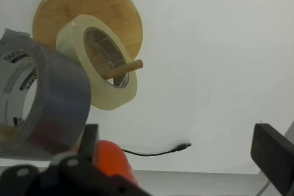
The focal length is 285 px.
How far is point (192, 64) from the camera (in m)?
0.467
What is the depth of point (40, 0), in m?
0.397
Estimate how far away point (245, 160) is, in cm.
63.9
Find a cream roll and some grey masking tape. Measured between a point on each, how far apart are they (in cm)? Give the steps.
Cream roll: pixel (110, 99), depth ≈ 30.7 cm
Grey masking tape: pixel (66, 100), depth ≈ 22.0 cm
Gap in the image plane ≈ 3.2 cm
Depth gap = 30.7 − 22.0 = 8.7 cm
Total distance = √(gap in the image plane² + depth gap²) = √(3.2² + 8.7²) = 9.3 cm
